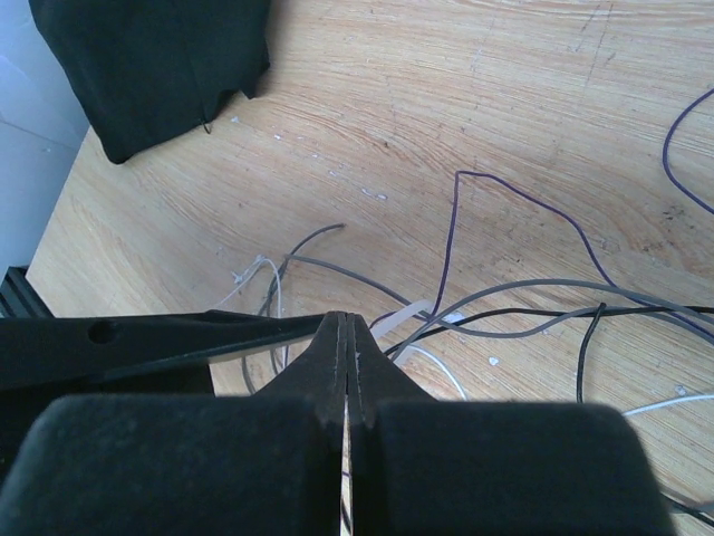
What's the distance from my viewpoint to the spot at pixel <570, 20>? Measure in centimetres. No need to be exact.
28
Please report the distance between the lens and the spot at pixel <694, 399>. Measure in centimetres. No need to be exact.
21
Please compare the spot at pixel <257, 302> and the spot at pixel <39, 166> and say which is nearer to the camera.
spot at pixel <257, 302>
Depth reading at the spot at pixel <471, 94>? Measure in centimetres. No need to be exact.
30
Which one is more distant from the lens: the spot at pixel <311, 164> or the spot at pixel <22, 249>?
spot at pixel <22, 249>
If you measured straight from the spot at pixel <694, 399> to the spot at pixel <570, 20> with a ruler, what would you get? Measure in centimetres. No need to be exact.
23
